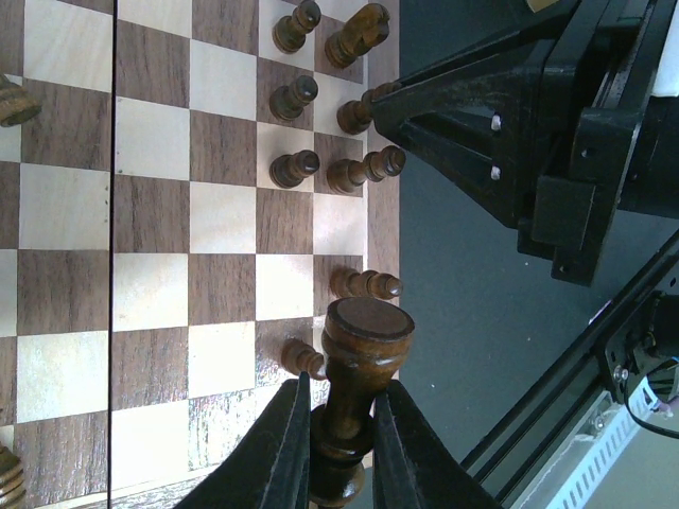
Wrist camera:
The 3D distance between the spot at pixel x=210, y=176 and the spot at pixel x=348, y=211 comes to 72 mm.
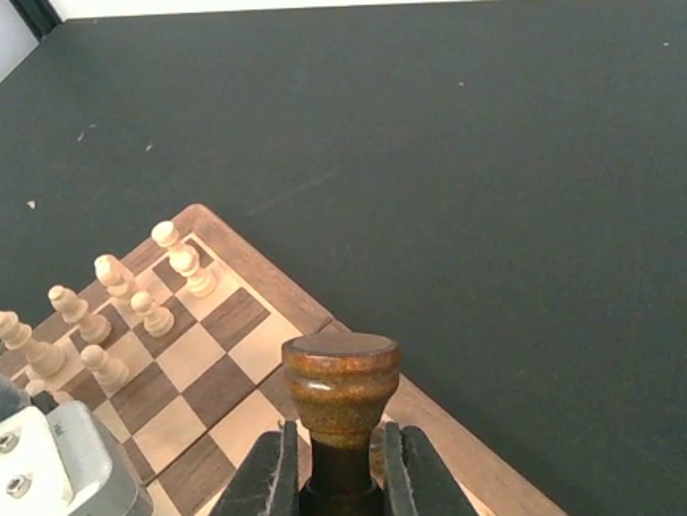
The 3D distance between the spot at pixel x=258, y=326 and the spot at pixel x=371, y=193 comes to 123 mm.
